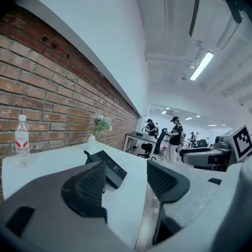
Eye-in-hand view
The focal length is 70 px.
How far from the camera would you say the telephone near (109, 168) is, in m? Somewhere near 0.33 meters.
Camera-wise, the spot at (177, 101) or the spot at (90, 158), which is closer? Pretty sure it's the spot at (90, 158).
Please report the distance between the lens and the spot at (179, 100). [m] Around 2.73 meters.
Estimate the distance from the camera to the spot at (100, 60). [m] It's 0.42 meters away.
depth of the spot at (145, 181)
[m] 0.36 meters or so.
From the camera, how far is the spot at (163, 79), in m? About 2.59 meters from the camera.
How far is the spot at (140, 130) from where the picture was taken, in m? Somewhere near 3.29 meters.
